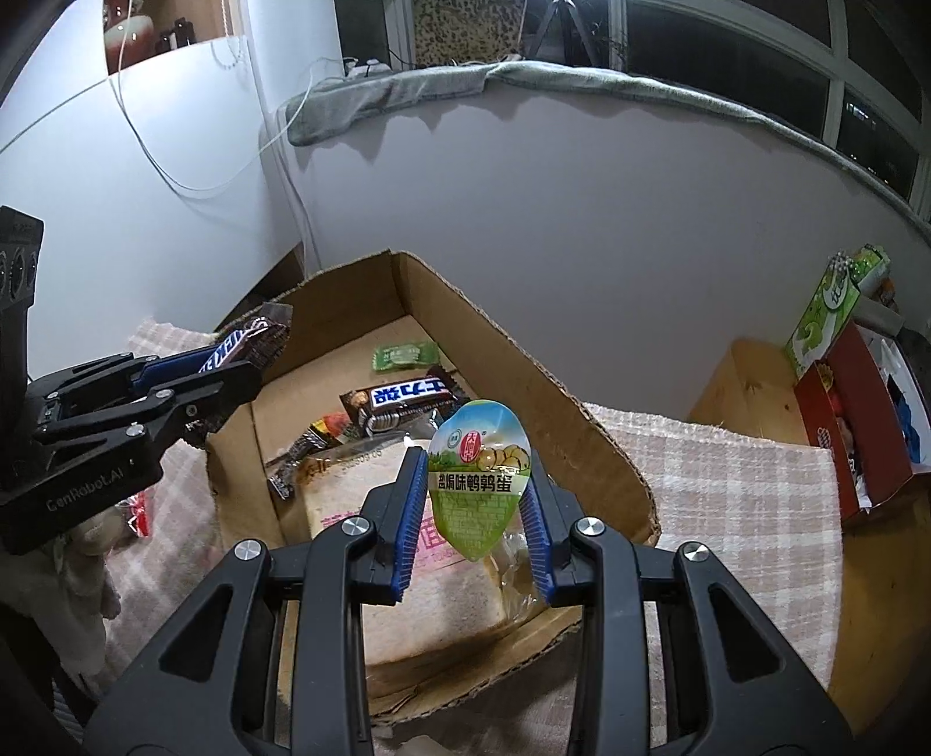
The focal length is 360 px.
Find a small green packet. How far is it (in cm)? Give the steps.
Pixel: (405, 355)
Edges: (371, 361), (440, 352)
Size in pixels = √((440 − 371)² + (361 − 352)²) = 70 px
Real size ≈ 5.1 cm
Distance from the camera = focal length × real size / size in pixels = 360 × 5.1 / 70 = 26.2 cm
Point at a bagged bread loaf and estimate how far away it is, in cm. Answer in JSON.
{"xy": [349, 495], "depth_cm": 15.4}
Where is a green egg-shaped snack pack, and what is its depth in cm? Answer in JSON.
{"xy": [480, 477], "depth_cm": 10.2}
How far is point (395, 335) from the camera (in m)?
0.282
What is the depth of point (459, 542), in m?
0.109
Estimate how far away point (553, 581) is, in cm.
6.4
